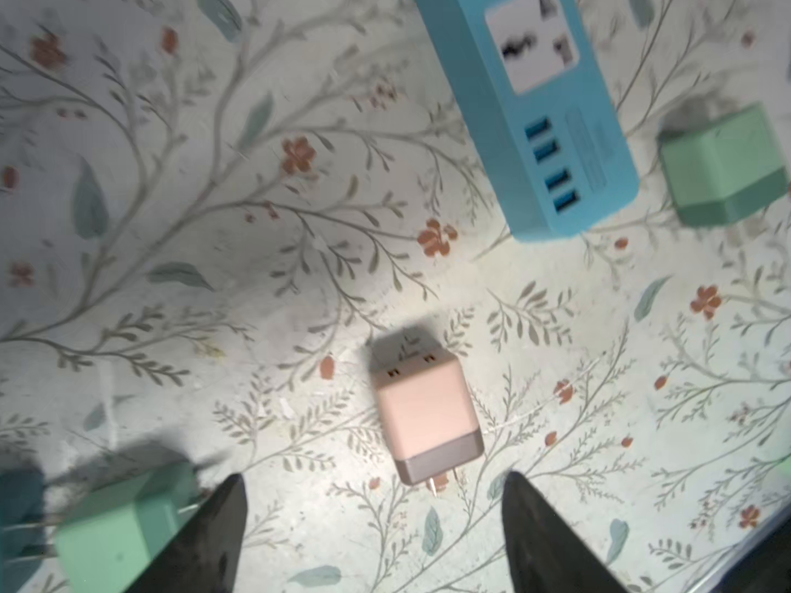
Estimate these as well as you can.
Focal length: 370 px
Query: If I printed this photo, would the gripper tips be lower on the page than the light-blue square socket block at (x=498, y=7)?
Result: yes
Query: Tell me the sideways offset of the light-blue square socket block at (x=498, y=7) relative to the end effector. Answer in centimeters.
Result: 5 cm right
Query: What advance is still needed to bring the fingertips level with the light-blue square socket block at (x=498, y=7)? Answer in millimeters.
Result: approx. 120 mm
